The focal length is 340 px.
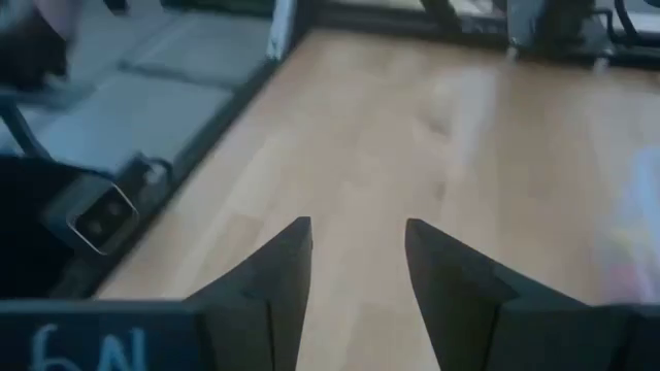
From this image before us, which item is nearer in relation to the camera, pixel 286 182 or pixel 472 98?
pixel 286 182

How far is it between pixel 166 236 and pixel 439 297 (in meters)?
0.265

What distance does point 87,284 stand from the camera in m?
0.246

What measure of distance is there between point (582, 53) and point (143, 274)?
1.845 feet

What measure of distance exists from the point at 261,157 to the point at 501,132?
0.254 metres

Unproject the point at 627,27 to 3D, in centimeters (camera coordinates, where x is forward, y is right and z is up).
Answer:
(43.4, 39.0, 20.6)

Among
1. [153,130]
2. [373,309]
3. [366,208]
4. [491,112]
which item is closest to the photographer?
[373,309]

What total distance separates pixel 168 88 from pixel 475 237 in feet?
5.759

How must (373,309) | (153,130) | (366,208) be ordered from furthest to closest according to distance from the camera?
(153,130), (366,208), (373,309)

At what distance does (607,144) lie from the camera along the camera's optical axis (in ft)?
1.108

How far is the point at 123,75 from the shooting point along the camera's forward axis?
1788 millimetres

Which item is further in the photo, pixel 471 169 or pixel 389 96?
pixel 389 96

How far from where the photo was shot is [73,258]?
0.838 feet

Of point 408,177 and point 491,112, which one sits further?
point 491,112

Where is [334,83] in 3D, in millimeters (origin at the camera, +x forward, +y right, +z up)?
(423, 8, 127)

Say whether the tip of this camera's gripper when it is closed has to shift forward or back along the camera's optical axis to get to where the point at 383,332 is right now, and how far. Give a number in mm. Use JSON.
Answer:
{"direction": "forward", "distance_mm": 118}

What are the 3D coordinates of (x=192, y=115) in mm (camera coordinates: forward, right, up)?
(1484, -602, 307)

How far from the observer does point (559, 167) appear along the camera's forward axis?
0.321 m

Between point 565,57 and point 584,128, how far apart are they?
146 mm

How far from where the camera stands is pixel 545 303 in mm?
58

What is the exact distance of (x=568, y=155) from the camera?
1.086ft

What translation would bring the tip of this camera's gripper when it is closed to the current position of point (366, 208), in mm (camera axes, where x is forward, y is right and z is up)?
(190, 24, -3)

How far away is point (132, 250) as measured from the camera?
0.913ft

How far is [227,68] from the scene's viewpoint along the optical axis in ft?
5.702

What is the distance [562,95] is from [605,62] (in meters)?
0.106

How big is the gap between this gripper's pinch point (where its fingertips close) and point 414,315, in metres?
0.153

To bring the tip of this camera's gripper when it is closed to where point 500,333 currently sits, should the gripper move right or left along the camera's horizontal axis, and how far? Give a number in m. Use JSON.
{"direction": "right", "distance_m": 0.021}
